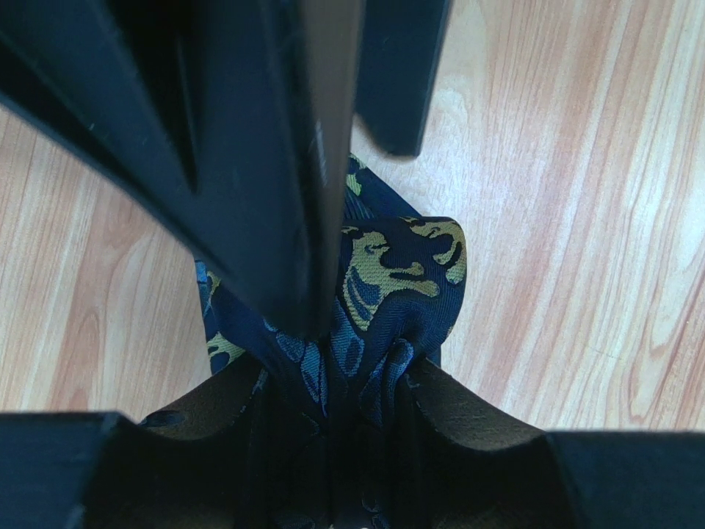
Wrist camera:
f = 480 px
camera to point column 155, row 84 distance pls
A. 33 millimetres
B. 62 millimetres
B
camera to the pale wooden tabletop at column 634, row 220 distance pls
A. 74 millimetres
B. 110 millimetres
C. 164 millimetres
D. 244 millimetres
C
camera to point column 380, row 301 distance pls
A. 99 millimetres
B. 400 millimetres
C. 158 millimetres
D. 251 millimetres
A
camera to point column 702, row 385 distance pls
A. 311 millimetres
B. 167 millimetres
B
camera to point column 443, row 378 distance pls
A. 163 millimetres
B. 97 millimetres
B
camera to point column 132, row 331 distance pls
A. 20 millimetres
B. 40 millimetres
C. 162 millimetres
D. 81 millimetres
C
